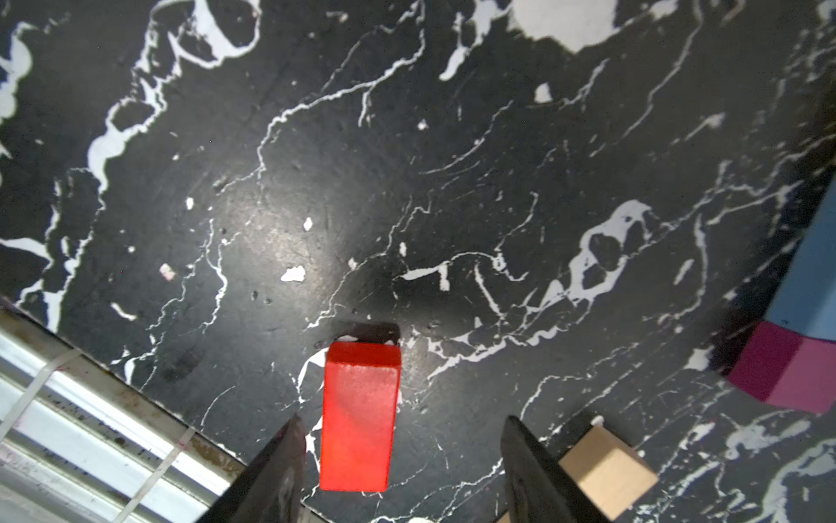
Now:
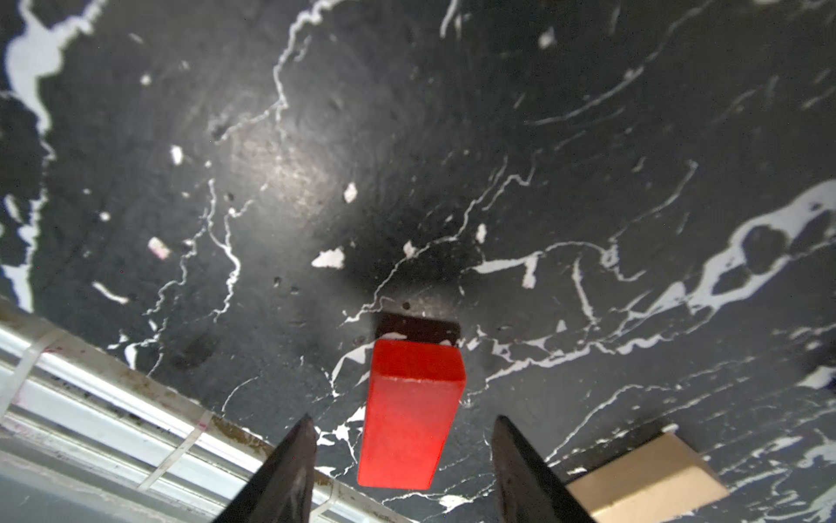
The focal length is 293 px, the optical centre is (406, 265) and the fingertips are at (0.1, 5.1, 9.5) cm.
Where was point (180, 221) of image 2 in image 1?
[186, 250]
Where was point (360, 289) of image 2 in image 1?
[318, 298]
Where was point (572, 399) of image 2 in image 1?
[504, 393]
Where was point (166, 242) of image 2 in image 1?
[173, 267]
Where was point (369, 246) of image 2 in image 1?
[323, 263]
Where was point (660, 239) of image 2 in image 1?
[530, 247]
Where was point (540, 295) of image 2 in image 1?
[455, 296]
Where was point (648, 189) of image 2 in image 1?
[510, 212]
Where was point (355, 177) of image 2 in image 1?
[311, 213]
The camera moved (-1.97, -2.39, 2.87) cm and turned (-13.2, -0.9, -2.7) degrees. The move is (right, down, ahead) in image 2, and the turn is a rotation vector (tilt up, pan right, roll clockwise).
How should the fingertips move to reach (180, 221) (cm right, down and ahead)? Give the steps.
Same point in image 1: (186, 250)
Lens distortion: small
Without the rotation = (186, 250) rotated by (13.2, 0.9, 2.7) degrees = (186, 170)
Parallax in y = 170 - 221 = -51 px
Pixels from centre = 170 - 265 = -95 px
Depth = (focal length * move down - pixels from centre * move ahead) / parallax = (293 * (-2.39) - (-95) * 2.87) / (-51) = (-700.27 - (-272.65)) / (-51) = -427.62 / (-51) = 8.4 cm
Right of the camera = (x - centre x) * depth / focal length = (180 - 406) * 8.4 / 293 = -6.5 cm
Down from the camera = (y - centre y) * depth / focal length = (221 - 265) * 8.4 / 293 = -1.3 cm
From the fingertips = (right, down, depth) - fingertips = (-6.5, -1.3, 8.4) - (0.1, 5.1, 9.5) = (-6.6, -6.4, -1.1) cm
If I closed now, would that point be between the fingertips? no
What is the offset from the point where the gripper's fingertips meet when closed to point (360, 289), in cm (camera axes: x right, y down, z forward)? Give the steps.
Same point in image 1: (318, 298)
Lens distortion: small
Without the rotation = (318, 298) rotated by (13.2, 0.9, 2.7) degrees = (323, 226)
Parallax in y = 226 - 289 = -63 px
Pixels from centre = 226 - 265 = -39 px
Depth = (focal length * move down - pixels from centre * move ahead) / parallax = (293 * (-2.39) - (-39) * 2.87) / (-63) = (-700.27 - (-111.93)) / (-63) = -588.34 / (-63) = 9.3 cm
Right of the camera = (x - centre x) * depth / focal length = (360 - 406) * 9.3 / 293 = -1.5 cm
Down from the camera = (y - centre y) * depth / focal length = (289 - 265) * 9.3 / 293 = 0.8 cm
From the fingertips = (right, down, depth) - fingertips = (-1.5, 0.8, 9.3) - (0.1, 5.1, 9.5) = (-1.6, -4.3, -0.2) cm
If I closed now, would that point be between the fingertips? no
